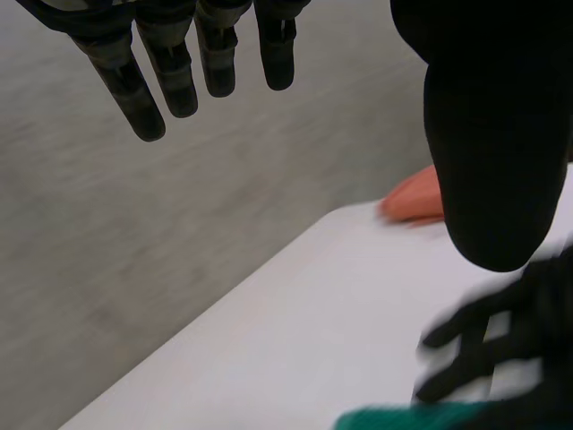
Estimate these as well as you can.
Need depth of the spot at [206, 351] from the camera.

0.544 m

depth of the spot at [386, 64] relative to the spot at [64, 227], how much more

0.768 m

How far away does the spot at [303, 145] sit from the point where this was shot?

0.968 m

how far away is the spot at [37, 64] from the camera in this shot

0.563 m

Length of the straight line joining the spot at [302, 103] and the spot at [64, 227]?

0.673 m

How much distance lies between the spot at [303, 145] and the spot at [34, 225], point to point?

0.649 m

